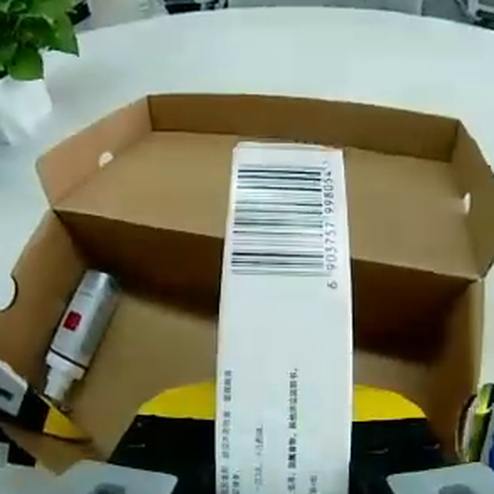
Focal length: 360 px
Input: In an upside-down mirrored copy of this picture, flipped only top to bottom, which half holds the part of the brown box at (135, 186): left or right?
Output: Left.
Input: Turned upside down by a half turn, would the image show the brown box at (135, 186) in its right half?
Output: Yes.
